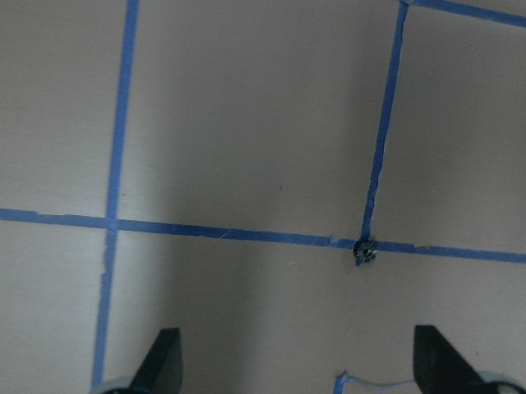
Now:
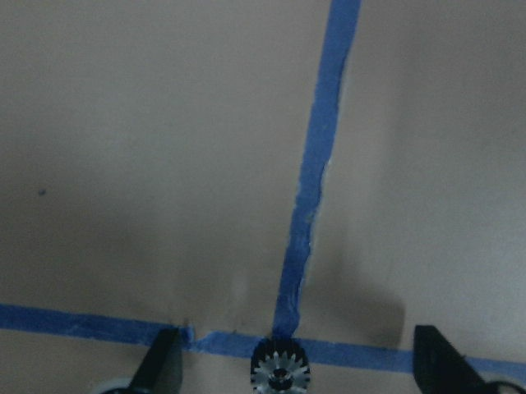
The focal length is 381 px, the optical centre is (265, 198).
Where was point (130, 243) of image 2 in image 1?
[309, 205]
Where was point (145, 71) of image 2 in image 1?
[317, 143]
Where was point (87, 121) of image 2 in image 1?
[296, 160]
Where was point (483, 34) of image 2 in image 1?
[430, 126]
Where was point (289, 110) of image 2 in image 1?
[365, 154]
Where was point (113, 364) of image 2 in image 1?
[301, 253]
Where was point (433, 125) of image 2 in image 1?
[415, 157]
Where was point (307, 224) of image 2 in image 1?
[372, 195]
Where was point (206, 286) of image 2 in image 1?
[336, 220]
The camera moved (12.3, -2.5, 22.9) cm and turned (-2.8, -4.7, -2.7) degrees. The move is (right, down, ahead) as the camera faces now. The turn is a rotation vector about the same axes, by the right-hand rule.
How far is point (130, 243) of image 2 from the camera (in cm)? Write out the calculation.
Same point in image 1: (309, 205)
Lens distortion: small
Corrected for the turn = (309, 205) rotated by (2.8, 4.7, 2.7) degrees = (341, 189)
Disparity in x = 341 - 130 = 211 px
Pixels from centre = 341 - 265 = 76 px
Depth = (focal length * move right - pixels from centre * move ahead) / disparity = (381 * 12.3 - 76 * 22.9) / 211 = (4686.3 - 1740.4) / 211 = 2945.9 / 211 = 14.0 cm
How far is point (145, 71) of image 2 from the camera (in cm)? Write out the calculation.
Same point in image 1: (317, 143)
Lens distortion: small
Corrected for the turn = (317, 143) rotated by (2.8, 4.7, 2.7) degrees = (353, 126)
Disparity in x = 353 - 145 = 208 px
Pixels from centre = 353 - 265 = 88 px
Depth = (focal length * move right - pixels from centre * move ahead) / disparity = (381 * 12.3 - 88 * 22.9) / 208 = (4686.3 - 2015.2) / 208 = 2671.1 / 208 = 12.8 cm
